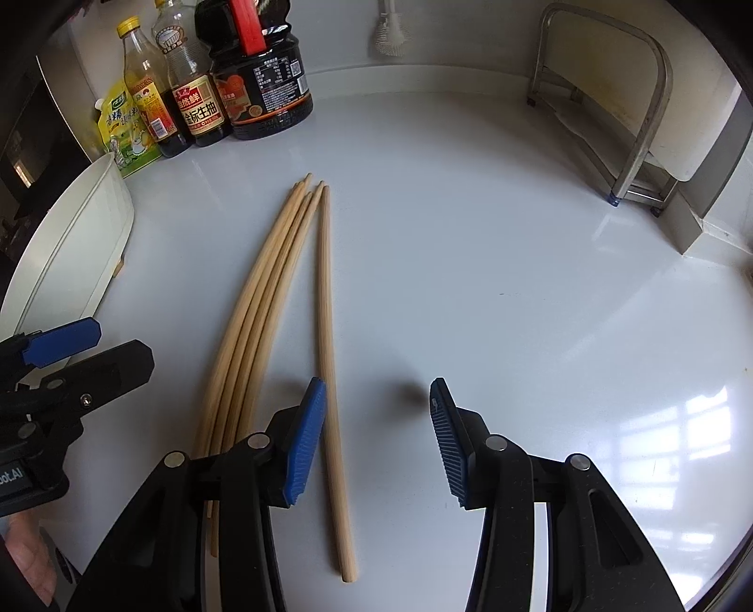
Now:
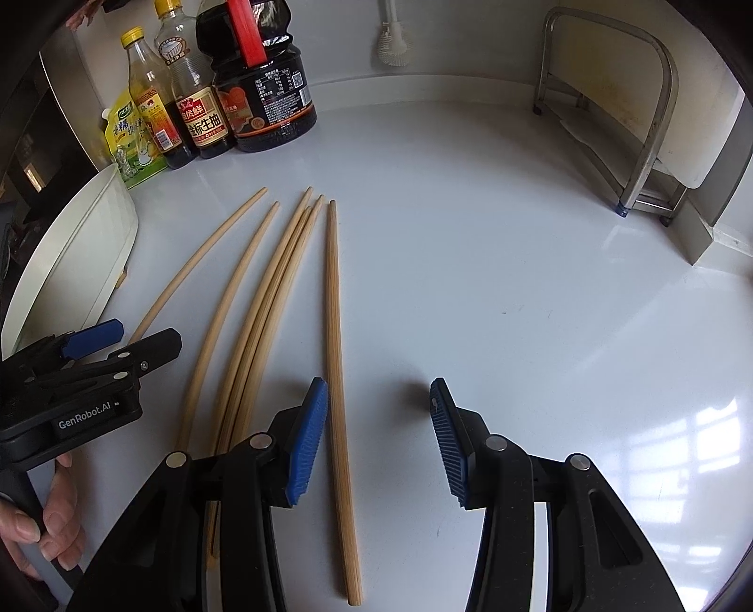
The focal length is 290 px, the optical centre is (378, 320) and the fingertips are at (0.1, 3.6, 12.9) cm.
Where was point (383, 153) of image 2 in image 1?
[380, 141]
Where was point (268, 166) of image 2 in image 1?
[263, 153]
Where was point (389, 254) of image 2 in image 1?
[385, 242]
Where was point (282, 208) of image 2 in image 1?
[280, 195]
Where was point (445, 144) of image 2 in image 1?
[441, 134]
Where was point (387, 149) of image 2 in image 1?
[383, 137]
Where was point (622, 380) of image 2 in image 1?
[613, 369]
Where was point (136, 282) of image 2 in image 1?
[133, 271]
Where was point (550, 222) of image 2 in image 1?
[544, 211]
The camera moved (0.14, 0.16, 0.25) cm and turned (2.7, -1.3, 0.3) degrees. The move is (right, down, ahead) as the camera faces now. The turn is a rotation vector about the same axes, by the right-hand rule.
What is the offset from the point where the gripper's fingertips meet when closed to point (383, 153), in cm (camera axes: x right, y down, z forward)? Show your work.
Same point in image 1: (380, 141)
Lens distortion: too large to triangulate
Estimated depth ~ 22.6 cm
Right of the camera ~ 0.5 cm
Down from the camera ~ -14.8 cm
Offset = (right, down, depth) - fingertips = (0.5, -14.8, 22.6) - (0.1, 3.6, 12.9) = (0.4, -18.4, 9.7) cm
Is that point where the fingertips would close? no
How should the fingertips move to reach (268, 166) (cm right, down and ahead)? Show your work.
Same point in image 1: (263, 153)
Lens distortion: too large to triangulate
Estimated depth ~ 24.3 cm
Right of the camera ~ -10.9 cm
Down from the camera ~ -15.3 cm
Offset = (right, down, depth) - fingertips = (-10.9, -15.3, 24.3) - (0.1, 3.6, 12.9) = (-11.0, -18.9, 11.4) cm
Is that point where the fingertips would close? no
